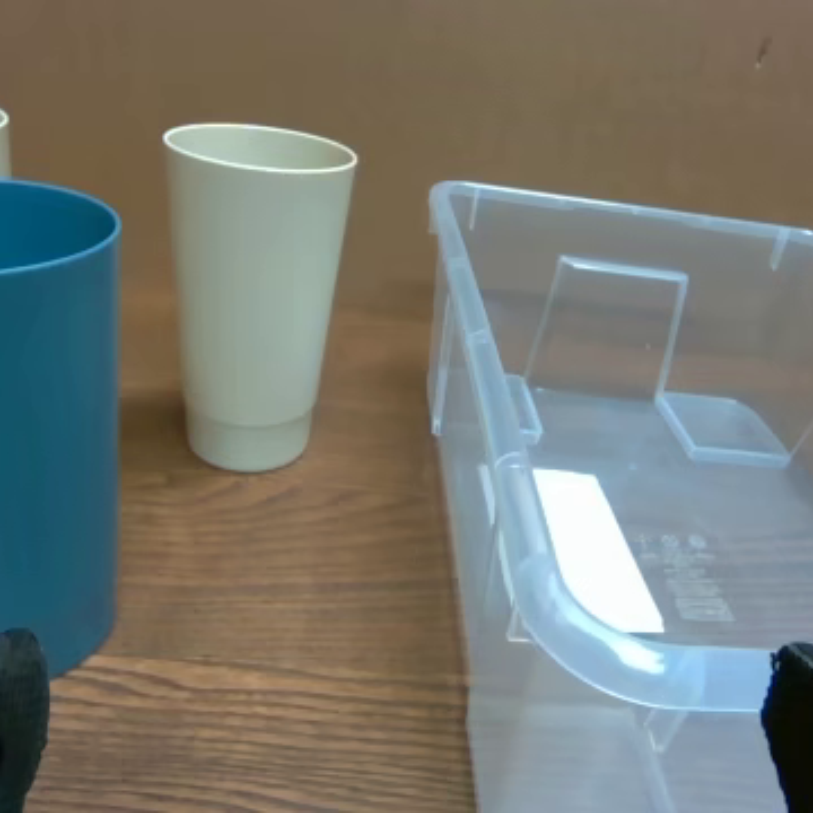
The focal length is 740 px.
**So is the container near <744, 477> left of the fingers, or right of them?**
Confirmed: right.

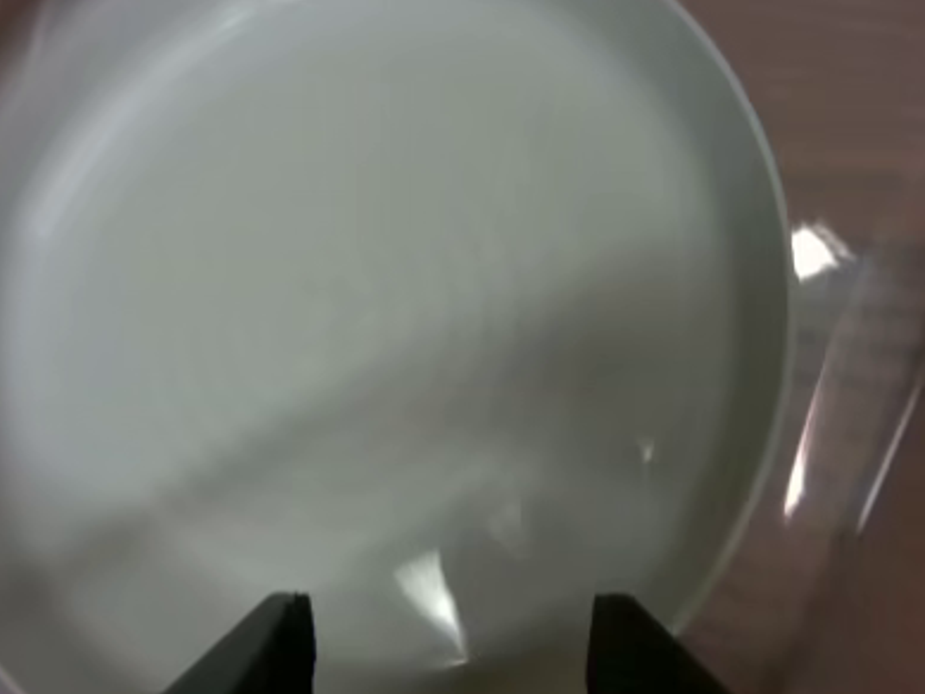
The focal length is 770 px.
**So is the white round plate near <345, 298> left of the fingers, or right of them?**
Confirmed: left.

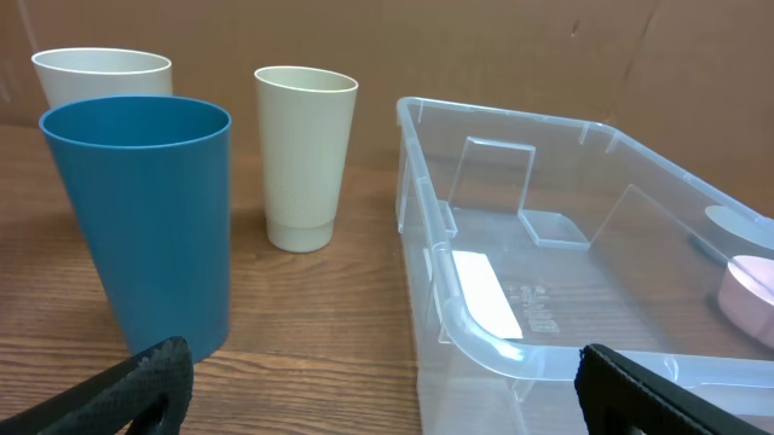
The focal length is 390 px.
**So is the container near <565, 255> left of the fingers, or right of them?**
Confirmed: right.

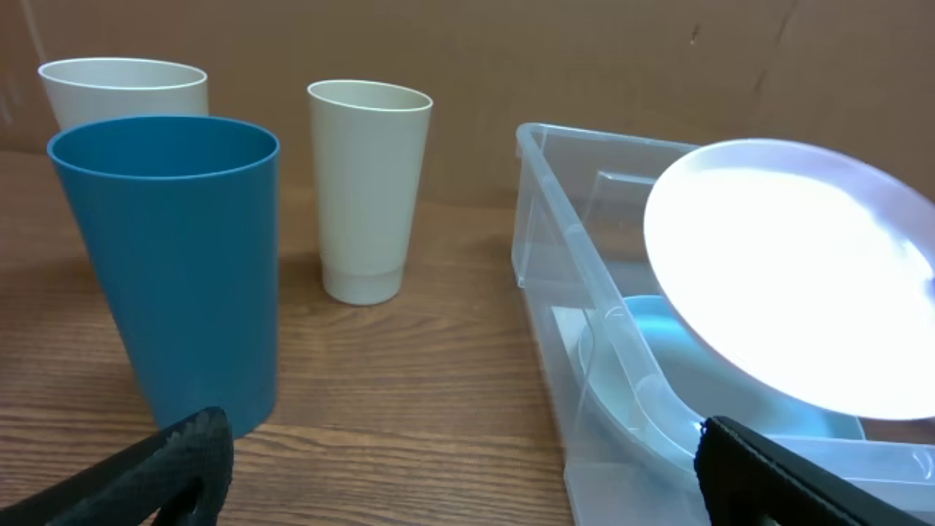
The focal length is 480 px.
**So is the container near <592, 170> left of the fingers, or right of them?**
Confirmed: right.

